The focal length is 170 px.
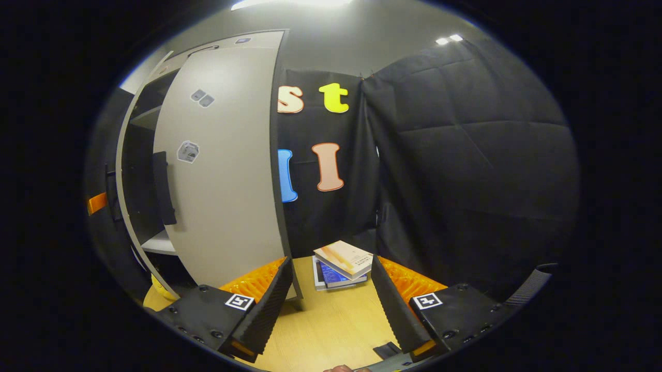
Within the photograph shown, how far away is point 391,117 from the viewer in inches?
29.11

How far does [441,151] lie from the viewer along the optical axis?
1.768 ft

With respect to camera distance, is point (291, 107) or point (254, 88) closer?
point (254, 88)

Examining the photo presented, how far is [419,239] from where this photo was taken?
0.726m

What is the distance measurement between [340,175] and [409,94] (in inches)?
24.76

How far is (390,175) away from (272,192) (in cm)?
72.0

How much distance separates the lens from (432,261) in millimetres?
644

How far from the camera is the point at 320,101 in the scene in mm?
826

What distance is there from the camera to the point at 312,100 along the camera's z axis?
804 mm

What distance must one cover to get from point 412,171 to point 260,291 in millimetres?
783

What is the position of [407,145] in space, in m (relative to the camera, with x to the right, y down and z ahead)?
(0.356, -0.233, 0.688)

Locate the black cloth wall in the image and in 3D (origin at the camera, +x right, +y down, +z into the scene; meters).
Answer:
[465,170], at (0.502, -0.080, 0.461)

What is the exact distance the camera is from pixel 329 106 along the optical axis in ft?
2.780

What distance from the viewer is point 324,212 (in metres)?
0.891

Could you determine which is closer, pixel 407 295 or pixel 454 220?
pixel 407 295

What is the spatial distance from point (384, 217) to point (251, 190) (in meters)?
0.851

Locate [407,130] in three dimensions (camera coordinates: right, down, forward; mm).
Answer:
(355, -314, 670)

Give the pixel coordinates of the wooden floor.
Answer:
(331, 325)
